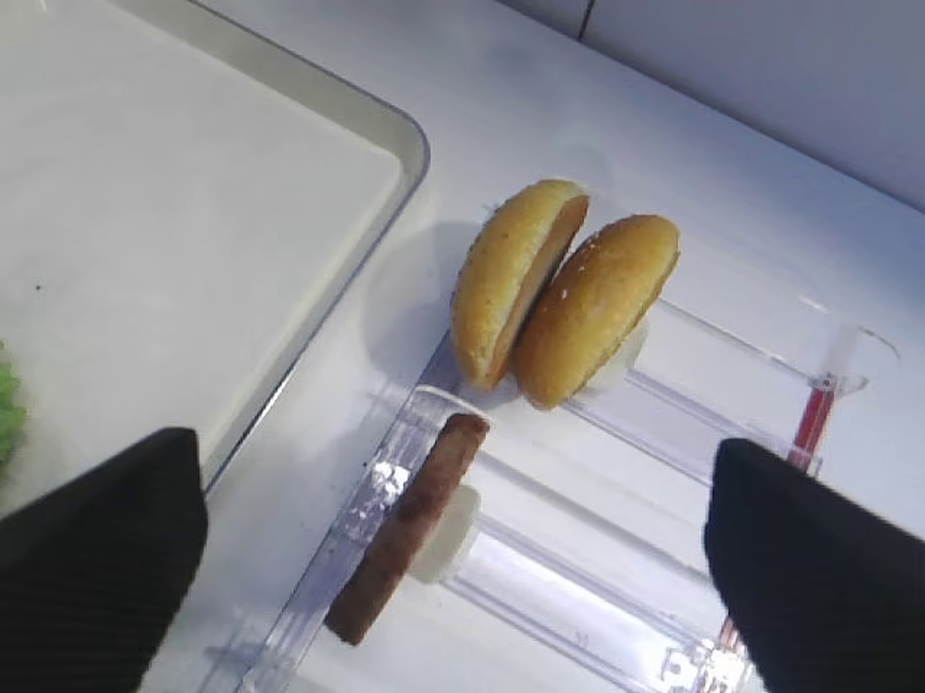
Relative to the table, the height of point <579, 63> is 0 millimetres.
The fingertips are 200 millimetres off the table.
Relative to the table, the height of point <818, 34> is 70 millimetres.
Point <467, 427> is 81 millimetres above the table.
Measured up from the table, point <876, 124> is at 38 millimetres.
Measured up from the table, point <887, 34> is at 86 millimetres.
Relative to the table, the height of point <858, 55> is 69 millimetres.
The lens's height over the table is 323 millimetres.
